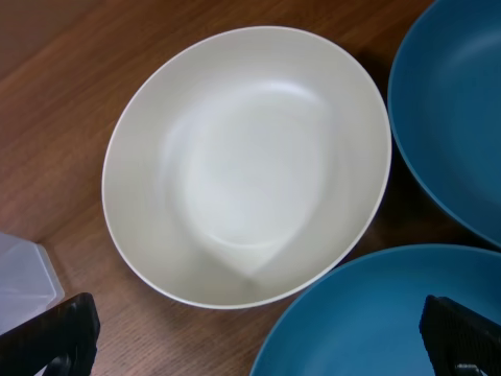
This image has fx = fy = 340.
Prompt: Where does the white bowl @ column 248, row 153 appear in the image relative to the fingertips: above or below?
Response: above

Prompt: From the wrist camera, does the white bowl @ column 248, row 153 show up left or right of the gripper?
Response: left

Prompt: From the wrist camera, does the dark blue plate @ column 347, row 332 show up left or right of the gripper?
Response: right

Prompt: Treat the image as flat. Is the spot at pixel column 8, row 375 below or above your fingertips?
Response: below

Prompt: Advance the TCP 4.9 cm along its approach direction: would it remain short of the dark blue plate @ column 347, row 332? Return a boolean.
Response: true

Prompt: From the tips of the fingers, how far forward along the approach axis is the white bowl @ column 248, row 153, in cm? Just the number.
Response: 19.1

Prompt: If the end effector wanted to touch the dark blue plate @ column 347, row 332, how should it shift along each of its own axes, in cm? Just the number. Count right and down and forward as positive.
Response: [4.8, 9.5, 7.9]

